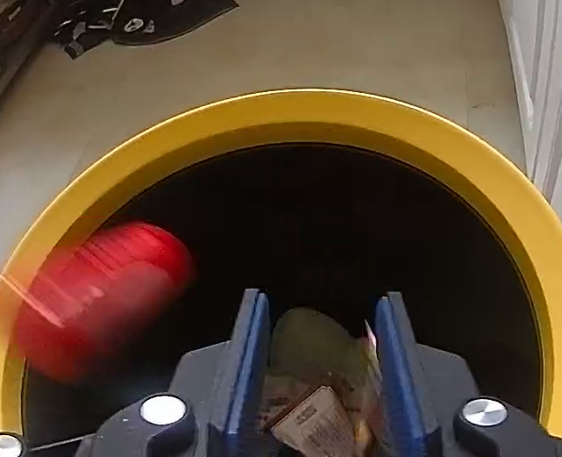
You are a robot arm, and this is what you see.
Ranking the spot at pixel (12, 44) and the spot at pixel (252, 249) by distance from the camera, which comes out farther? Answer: the spot at pixel (12, 44)
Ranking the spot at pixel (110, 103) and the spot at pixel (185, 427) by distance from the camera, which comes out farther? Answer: the spot at pixel (110, 103)
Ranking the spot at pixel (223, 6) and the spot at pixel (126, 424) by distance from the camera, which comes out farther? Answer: the spot at pixel (223, 6)
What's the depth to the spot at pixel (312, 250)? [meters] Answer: 0.330 meters
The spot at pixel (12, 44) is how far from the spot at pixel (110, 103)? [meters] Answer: 0.441 meters
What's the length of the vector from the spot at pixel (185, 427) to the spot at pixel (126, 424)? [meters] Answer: 0.009 meters
